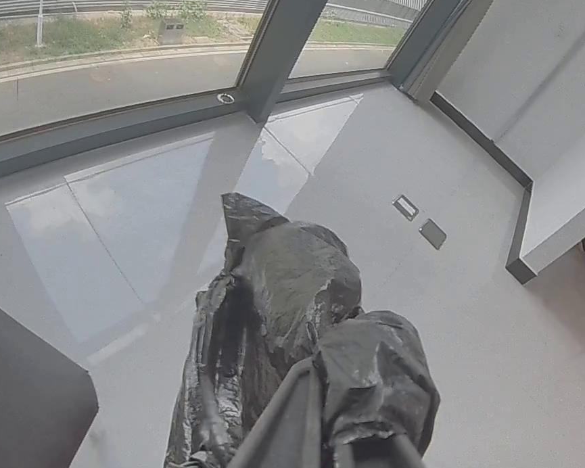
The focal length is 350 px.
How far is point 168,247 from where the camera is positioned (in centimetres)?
92.3

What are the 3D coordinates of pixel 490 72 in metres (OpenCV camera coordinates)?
(1.443, -1.146, 2.133)

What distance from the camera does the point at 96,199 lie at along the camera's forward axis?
893 millimetres

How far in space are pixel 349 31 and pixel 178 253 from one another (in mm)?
1398

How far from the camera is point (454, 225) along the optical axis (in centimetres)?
159.0

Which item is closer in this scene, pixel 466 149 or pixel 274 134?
pixel 274 134

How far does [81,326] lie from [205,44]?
933mm

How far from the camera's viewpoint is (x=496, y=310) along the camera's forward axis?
135.5 centimetres

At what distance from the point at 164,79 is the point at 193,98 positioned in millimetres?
150

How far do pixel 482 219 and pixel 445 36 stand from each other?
4.190ft

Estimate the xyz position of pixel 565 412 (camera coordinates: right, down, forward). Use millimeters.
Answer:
(1112, 793, 1159)

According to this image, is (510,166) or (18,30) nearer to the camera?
(18,30)

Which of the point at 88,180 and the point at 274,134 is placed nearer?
the point at 88,180

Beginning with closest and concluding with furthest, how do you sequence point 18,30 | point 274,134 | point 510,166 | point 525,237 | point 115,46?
point 18,30 → point 115,46 → point 274,134 → point 525,237 → point 510,166

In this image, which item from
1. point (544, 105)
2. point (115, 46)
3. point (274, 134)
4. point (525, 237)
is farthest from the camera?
point (544, 105)

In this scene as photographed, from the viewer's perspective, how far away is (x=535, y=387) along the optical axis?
3.865 ft

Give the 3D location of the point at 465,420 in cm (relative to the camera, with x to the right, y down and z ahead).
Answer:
(52.8, 60.2, 97.6)

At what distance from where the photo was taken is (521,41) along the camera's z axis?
6.242ft

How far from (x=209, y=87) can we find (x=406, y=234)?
984mm

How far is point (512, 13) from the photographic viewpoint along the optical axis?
1826 mm

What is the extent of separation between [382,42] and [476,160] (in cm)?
105.5

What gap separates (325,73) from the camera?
178.9 cm

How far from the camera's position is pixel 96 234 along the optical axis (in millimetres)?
846
